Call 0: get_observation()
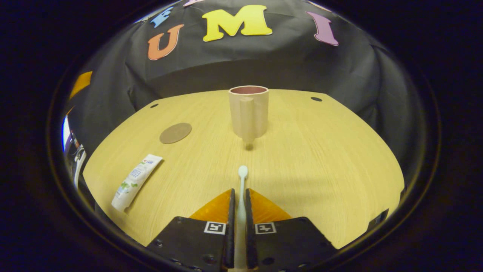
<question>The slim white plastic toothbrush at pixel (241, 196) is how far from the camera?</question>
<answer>About 5.3 inches.</answer>
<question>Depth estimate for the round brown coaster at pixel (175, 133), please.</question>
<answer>Looks like 10.9 inches.</answer>
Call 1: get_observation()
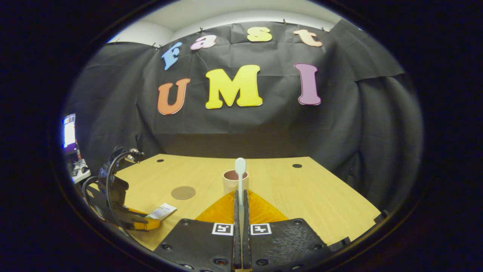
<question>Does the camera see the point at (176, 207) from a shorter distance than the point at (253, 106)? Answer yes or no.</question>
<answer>yes</answer>
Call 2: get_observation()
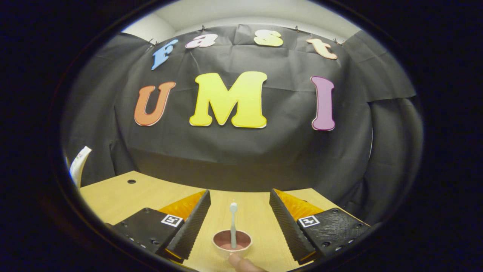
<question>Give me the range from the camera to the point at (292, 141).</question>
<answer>Its depth is about 20.3 inches.</answer>
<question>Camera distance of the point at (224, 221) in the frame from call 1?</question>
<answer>Close to 3.0 inches.</answer>
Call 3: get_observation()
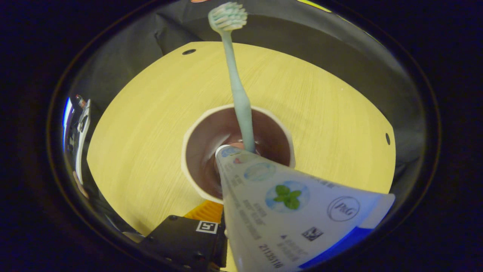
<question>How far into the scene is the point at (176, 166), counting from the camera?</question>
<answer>Roughly 6.4 inches from the viewpoint.</answer>
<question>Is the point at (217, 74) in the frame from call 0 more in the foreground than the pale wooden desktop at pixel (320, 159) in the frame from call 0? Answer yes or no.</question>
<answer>no</answer>
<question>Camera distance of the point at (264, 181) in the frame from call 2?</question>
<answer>The depth is 21.7 inches.</answer>
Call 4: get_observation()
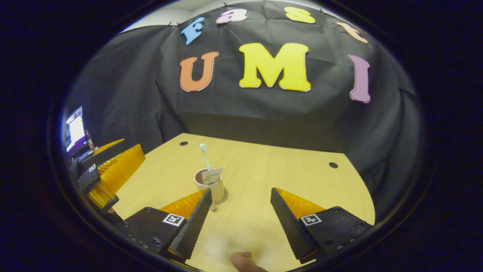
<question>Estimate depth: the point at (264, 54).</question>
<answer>About 18.5 inches.</answer>
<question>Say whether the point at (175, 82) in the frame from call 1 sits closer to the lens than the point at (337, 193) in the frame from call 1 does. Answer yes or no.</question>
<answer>no</answer>
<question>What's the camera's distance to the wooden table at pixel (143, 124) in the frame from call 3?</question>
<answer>Close to 7.3 inches.</answer>
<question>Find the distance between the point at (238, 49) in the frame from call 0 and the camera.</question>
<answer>The depth is 17.2 inches.</answer>
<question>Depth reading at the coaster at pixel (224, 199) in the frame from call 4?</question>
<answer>13.3 inches from the camera.</answer>
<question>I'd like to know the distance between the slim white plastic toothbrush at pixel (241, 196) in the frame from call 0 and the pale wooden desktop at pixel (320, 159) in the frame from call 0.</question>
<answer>Straight line: 6.2 inches.</answer>
